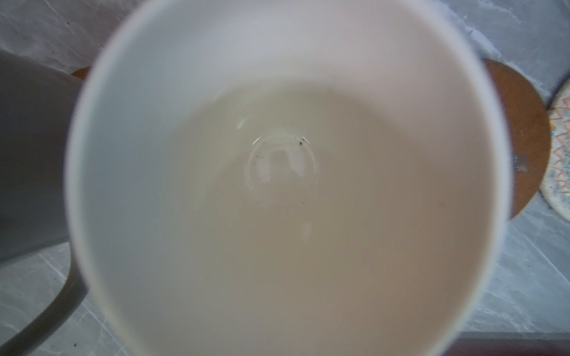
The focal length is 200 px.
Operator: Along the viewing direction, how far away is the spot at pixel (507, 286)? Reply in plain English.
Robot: The depth is 5.9 inches.
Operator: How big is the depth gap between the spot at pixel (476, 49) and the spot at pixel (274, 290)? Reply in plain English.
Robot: Approximately 2.1 inches.
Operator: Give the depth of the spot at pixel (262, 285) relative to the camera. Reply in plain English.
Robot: 3.8 inches or so.
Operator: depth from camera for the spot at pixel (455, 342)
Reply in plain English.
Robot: Its depth is about 6.1 inches.
